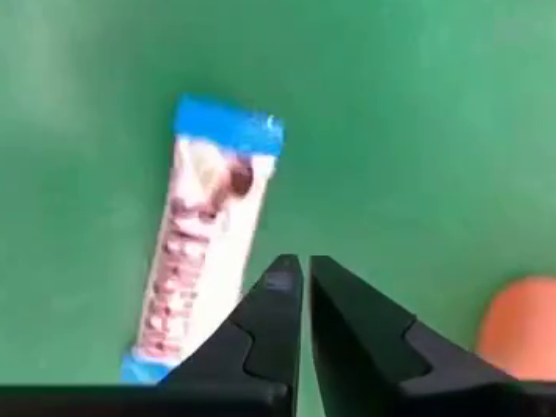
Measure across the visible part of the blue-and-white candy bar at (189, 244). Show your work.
True size: about 2.7 cm
Edges: (157, 238), (247, 257)
Size in pixels = sqrt((247 - 157)^2 + (257 - 238)^2) = 92 px
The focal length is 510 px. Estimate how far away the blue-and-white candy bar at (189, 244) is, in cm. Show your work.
Depth = focal length * true size / size in pixels = 510 * 2.7 / 92 = 15.0 cm
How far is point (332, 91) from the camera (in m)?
0.159
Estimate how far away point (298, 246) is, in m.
0.167
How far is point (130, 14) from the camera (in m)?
0.146
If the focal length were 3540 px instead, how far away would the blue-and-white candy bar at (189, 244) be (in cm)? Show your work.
Depth = focal length * true size / size in pixels = 3540 * 2.7 / 92 = 103.9 cm
